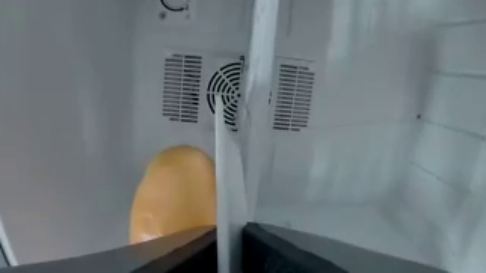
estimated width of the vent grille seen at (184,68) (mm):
47
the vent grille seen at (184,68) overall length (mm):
85
